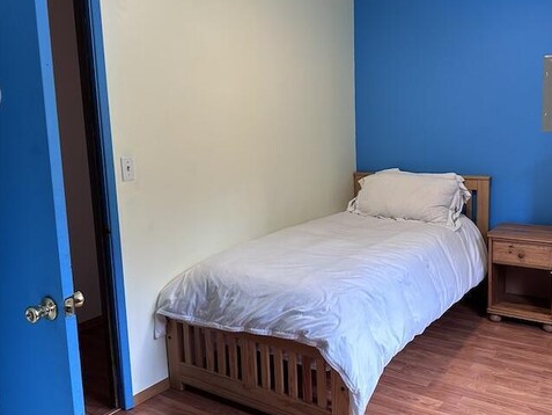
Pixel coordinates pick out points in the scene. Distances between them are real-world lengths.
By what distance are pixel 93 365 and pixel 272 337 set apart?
51.6 inches

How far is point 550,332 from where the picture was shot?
10.4 ft

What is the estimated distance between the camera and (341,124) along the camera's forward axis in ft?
13.3

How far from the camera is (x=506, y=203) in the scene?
3.59 m

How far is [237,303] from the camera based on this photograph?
2447 mm

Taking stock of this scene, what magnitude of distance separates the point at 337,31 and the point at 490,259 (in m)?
1.97

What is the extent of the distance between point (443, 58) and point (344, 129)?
0.90 m

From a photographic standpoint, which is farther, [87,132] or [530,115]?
[530,115]

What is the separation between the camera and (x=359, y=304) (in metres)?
2.25

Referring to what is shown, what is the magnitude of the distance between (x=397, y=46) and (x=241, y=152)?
5.25 feet

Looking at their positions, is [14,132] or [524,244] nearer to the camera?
[14,132]

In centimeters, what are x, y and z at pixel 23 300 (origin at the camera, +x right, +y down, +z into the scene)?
(-66, 24, 144)

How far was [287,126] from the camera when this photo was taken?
3513 millimetres

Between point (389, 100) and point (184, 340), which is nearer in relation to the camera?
point (184, 340)

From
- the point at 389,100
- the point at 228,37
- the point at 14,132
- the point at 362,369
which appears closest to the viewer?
the point at 14,132

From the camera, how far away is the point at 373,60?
403 centimetres

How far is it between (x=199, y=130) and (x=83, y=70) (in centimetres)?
67

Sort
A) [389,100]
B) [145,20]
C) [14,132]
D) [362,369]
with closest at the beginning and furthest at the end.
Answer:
[14,132], [362,369], [145,20], [389,100]

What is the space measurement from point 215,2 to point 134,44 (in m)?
0.63

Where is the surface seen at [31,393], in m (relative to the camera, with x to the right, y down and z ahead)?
(-0.67, 0.51, 1.52)

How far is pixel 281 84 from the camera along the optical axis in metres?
3.44

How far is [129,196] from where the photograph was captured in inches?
99.1

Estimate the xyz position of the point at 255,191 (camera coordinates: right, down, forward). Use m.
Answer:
(-0.13, -0.10, 3.27)
